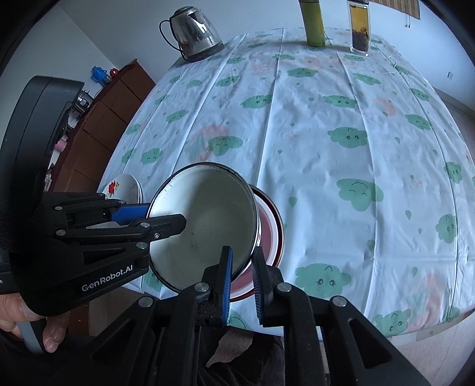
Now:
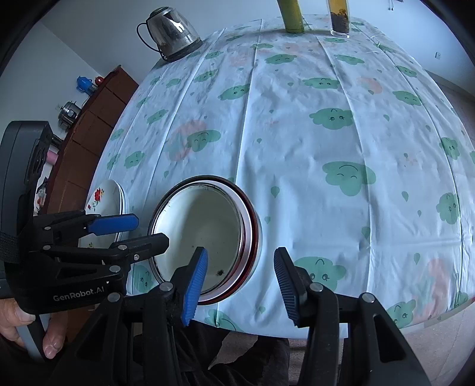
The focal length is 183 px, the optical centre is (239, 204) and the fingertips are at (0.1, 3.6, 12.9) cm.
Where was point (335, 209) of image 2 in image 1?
[346, 222]
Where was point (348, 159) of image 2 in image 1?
[360, 177]
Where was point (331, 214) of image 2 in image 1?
[341, 226]
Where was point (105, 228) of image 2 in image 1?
[127, 216]
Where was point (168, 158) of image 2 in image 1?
[188, 159]
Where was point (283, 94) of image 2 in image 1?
[304, 109]
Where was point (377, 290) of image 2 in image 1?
[377, 298]
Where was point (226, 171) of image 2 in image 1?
[247, 177]
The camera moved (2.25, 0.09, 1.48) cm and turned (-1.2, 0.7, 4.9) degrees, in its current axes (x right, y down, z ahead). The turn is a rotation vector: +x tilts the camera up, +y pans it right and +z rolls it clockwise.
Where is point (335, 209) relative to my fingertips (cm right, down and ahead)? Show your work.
In image 1: (346, 222)
Lens distortion: too large to triangulate
Estimated depth ≈ 18.5 cm
Right of the camera ≈ 10.8 cm
Down from the camera ≈ 0.6 cm
Offset = (right, down, depth) − fingertips = (10.8, 0.6, 18.5) − (0.1, 3.6, 12.9) = (10.7, -3.0, 5.6) cm
Between the fingers? no
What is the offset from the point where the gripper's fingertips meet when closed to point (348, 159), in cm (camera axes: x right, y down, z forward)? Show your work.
In image 1: (360, 177)
Lens distortion: too large to triangulate
Estimated depth ≈ 19.4 cm
Right of the camera ≈ 13.7 cm
Down from the camera ≈ -5.6 cm
Offset = (right, down, depth) − fingertips = (13.7, -5.6, 19.4) − (0.1, 3.6, 12.9) = (13.6, -9.2, 6.5) cm
Between the fingers? no
